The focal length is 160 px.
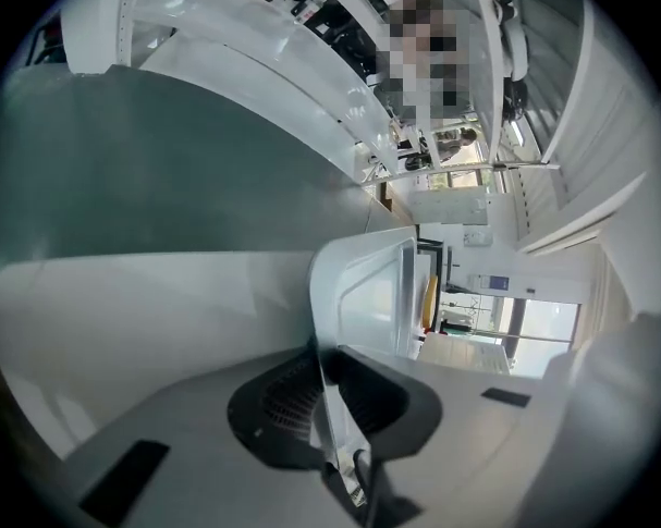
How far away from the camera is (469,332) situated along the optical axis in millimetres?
2926

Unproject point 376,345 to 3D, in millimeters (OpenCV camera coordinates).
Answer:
(54, 96, 179)

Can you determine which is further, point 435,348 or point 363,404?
point 435,348

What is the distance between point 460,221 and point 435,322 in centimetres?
293.2

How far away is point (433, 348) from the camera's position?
39.8 cm

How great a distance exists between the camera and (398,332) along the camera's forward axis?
0.23m

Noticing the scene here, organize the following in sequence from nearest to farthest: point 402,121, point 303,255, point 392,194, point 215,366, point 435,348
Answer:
point 215,366 → point 303,255 → point 435,348 → point 402,121 → point 392,194

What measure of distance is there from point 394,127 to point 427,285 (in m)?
1.57

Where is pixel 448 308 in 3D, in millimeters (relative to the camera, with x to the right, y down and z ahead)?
(2706, 1022, 3262)

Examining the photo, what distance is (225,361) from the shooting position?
0.06 m

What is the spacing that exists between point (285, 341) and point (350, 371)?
1.64 inches

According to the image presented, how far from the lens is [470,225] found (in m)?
2.95

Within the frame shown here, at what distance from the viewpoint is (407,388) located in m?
0.05

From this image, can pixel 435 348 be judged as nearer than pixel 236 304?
No

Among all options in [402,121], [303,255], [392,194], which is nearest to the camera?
[303,255]

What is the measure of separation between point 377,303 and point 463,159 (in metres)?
5.20

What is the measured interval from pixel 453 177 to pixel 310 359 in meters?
5.14

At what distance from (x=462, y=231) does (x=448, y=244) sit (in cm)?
43.0

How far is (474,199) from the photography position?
2811 millimetres

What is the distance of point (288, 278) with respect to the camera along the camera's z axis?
89 mm

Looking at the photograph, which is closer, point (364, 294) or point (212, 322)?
point (212, 322)

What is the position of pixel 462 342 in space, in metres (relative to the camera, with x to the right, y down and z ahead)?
(0.404, 0.239, 0.398)

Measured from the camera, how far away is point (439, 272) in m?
1.26
